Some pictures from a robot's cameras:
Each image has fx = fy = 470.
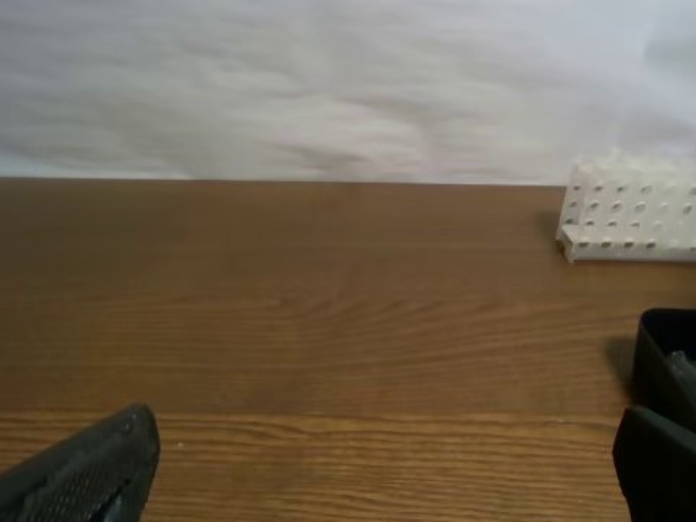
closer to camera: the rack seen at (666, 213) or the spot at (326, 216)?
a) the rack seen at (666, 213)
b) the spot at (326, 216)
a
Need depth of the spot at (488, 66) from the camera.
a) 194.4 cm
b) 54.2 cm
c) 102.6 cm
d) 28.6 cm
b
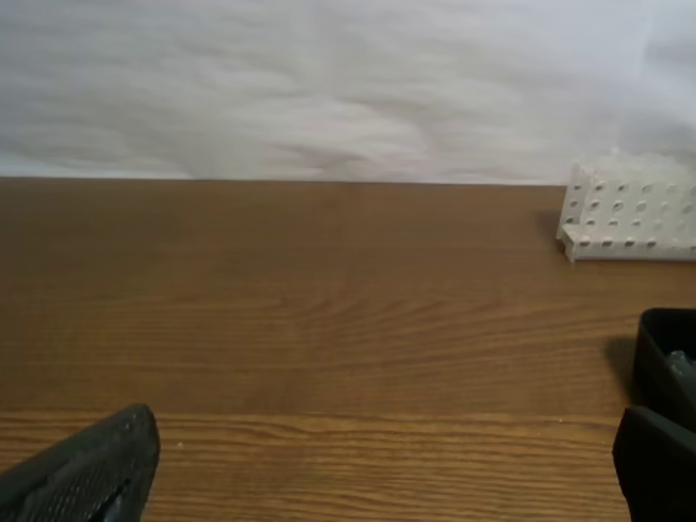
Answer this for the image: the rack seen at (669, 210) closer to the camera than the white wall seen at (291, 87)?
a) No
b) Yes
b
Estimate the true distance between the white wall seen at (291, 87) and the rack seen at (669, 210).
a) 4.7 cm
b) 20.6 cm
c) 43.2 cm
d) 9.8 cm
c
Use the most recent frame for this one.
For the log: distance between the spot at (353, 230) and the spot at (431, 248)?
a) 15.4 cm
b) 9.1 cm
b
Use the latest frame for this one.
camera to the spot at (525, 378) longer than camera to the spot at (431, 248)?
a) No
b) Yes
a
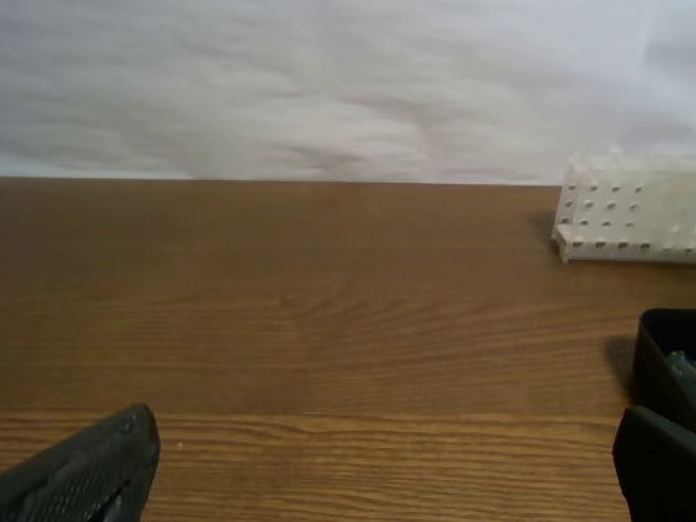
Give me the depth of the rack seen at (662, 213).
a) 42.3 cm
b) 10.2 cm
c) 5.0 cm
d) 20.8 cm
a
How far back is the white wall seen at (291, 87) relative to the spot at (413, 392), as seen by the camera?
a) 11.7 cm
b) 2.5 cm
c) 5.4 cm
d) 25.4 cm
d
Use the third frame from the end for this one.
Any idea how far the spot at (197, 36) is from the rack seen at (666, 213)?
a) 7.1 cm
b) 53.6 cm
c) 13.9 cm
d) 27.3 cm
b
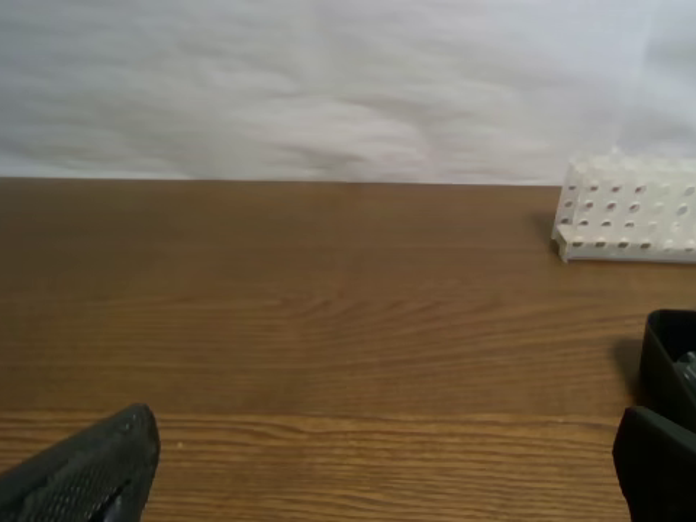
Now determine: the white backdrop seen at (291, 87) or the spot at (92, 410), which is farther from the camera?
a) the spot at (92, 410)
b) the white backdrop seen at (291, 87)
b
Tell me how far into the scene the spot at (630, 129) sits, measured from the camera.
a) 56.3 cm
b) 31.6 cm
a
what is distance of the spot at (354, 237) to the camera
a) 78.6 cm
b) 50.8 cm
b
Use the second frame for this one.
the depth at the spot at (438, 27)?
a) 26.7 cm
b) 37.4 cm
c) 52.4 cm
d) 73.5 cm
c
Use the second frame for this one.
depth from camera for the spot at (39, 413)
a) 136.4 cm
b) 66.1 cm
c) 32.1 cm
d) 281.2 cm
c
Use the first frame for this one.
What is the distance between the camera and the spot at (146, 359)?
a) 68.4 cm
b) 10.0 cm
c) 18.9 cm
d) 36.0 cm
d
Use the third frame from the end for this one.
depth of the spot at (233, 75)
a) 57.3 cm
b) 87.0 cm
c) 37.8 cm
a
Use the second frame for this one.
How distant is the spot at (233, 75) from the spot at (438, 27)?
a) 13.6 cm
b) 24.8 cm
b
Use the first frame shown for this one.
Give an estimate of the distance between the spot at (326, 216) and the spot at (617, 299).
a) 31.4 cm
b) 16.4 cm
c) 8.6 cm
a
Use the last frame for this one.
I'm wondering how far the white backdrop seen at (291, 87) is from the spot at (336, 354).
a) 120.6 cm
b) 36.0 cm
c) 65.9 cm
b
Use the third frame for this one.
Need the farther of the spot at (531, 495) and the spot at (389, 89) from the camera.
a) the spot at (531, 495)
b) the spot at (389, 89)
b
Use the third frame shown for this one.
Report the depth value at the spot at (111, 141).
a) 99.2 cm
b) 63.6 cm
b
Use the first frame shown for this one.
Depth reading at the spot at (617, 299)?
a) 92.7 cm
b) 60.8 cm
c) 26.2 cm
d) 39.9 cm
d
